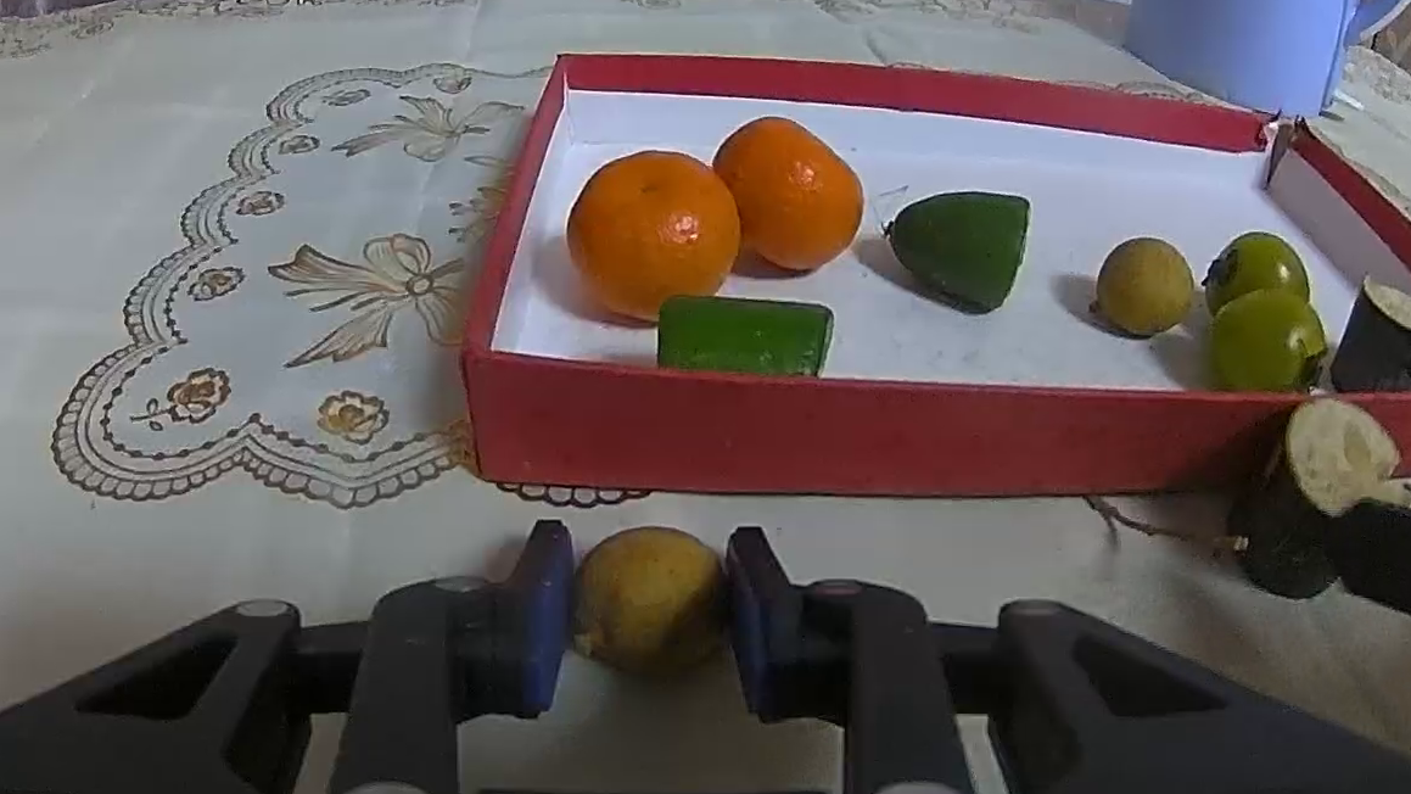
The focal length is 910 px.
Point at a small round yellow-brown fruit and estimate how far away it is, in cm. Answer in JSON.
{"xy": [651, 599], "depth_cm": 13.8}
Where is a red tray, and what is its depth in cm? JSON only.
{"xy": [801, 439], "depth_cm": 17.7}
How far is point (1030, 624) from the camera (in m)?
0.087
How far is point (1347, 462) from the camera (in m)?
0.153
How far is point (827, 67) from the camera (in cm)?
32.5
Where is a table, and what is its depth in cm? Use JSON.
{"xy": [9, 311], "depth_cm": 23.4}
